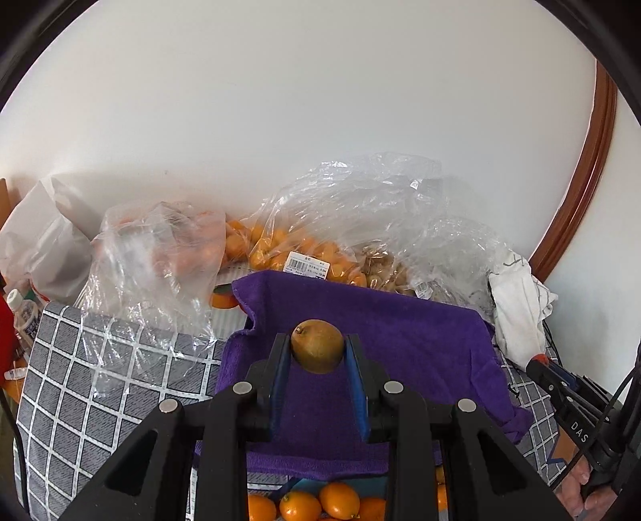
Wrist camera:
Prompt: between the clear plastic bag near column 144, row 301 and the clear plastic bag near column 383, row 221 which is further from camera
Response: The clear plastic bag near column 383, row 221.

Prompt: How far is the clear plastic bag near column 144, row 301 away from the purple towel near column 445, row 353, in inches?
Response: Approx. 15.0 in.

